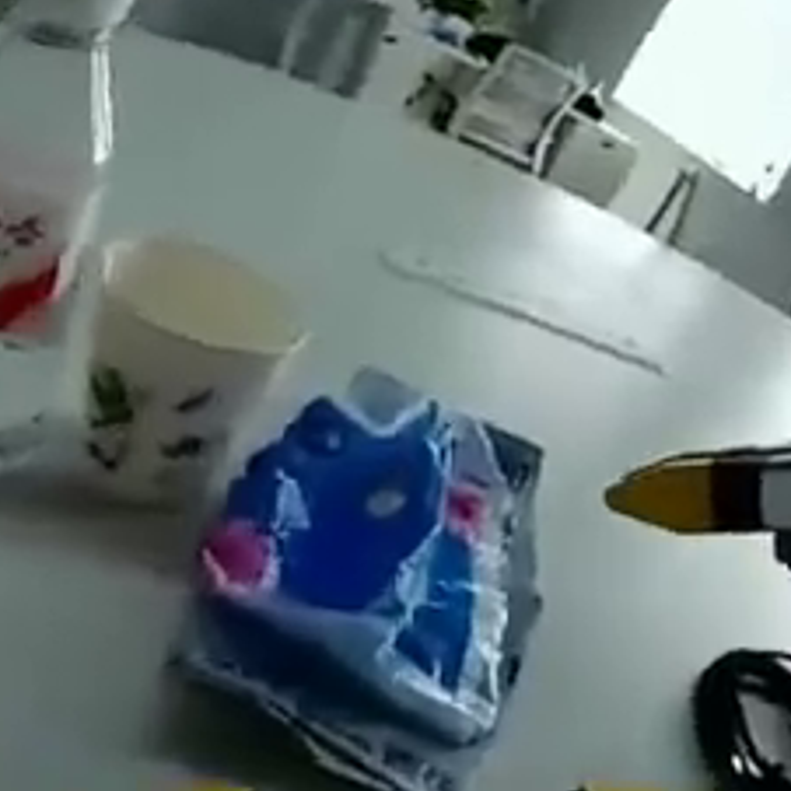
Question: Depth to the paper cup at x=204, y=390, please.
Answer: 0.223m.

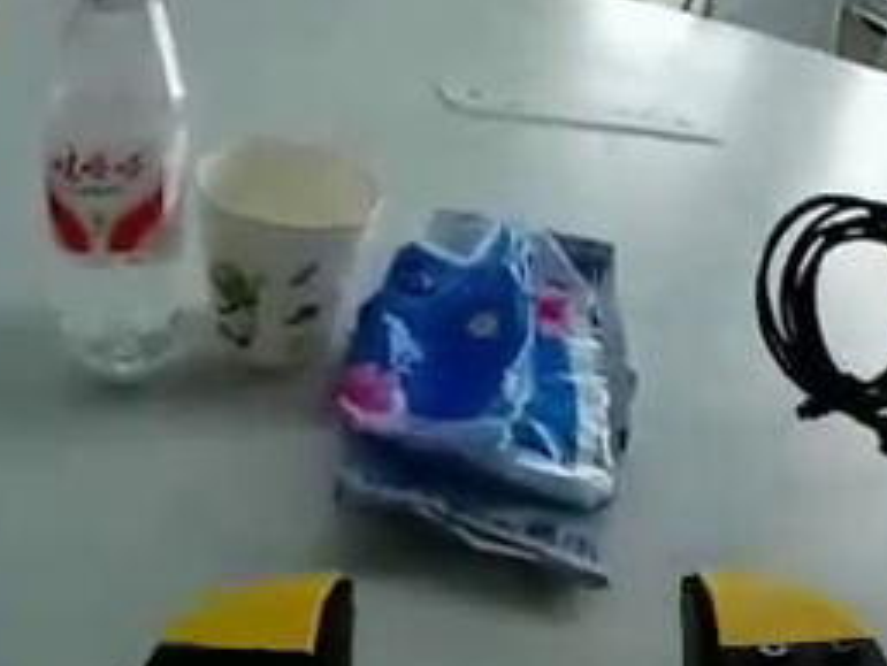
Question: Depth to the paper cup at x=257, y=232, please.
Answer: 0.246m.

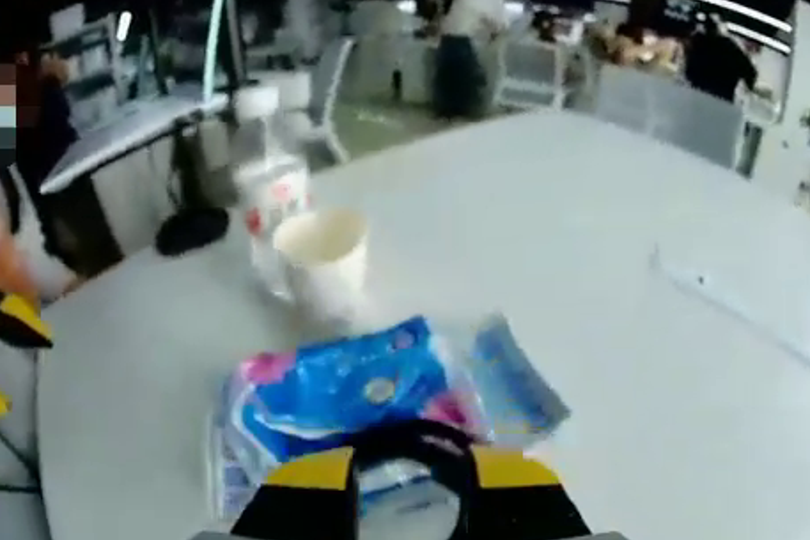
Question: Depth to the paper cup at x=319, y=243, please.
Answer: 0.269m.

